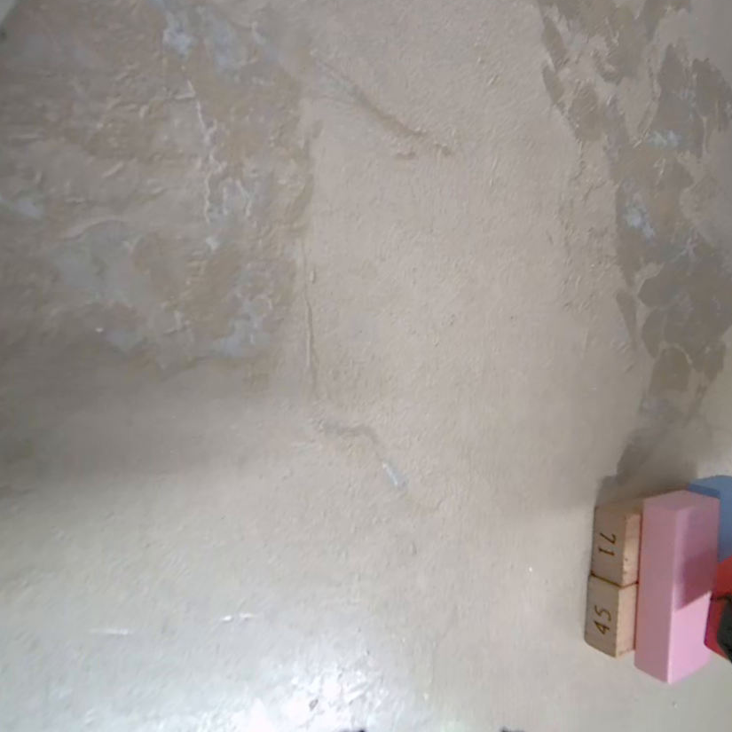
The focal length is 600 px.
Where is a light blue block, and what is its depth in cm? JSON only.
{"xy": [731, 492], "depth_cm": 23.4}
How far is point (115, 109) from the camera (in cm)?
12.3
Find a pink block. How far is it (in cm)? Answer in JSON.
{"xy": [678, 518], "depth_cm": 21.1}
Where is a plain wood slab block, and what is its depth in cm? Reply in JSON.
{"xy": [607, 600], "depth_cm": 22.3}
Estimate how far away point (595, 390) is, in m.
0.23
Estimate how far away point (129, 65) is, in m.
0.12
